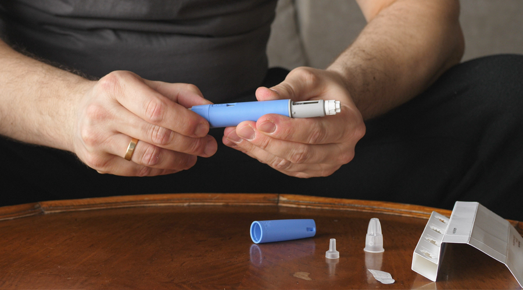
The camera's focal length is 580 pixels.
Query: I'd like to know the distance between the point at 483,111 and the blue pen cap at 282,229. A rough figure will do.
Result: around 36 cm
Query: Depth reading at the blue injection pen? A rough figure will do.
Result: around 52 cm
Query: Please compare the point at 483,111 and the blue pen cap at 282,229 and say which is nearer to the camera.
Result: the blue pen cap at 282,229
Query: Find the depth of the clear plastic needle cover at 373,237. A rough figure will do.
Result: around 50 cm
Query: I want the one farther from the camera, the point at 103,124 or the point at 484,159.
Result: the point at 484,159
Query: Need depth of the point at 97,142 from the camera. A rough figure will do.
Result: around 56 cm
